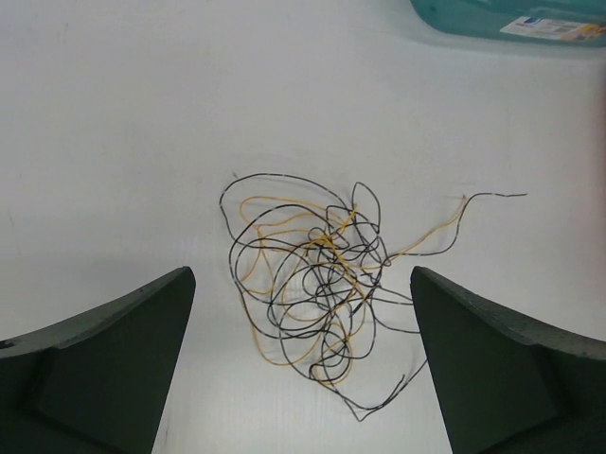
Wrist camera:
> The spot at (45, 120) — depth? Give it in centimetres. Digits only.
32.5
> Depth reading at the spot at (83, 222)? Give it in centimetres. Digits only.
32.1
> depth from camera for the spot at (238, 143)
Give it in centimetres. Digits only.
35.5
> What depth does the camera see the spot at (184, 13) at? Give it in centimetres. Digits only.
36.1
> How much distance separates the camera from the spot at (372, 143)? Give it in centimetres. Digits only.
38.2
> I want to know how far the spot at (45, 120) is from the spot at (238, 143). Give it in centimetres. Digits only.
16.5
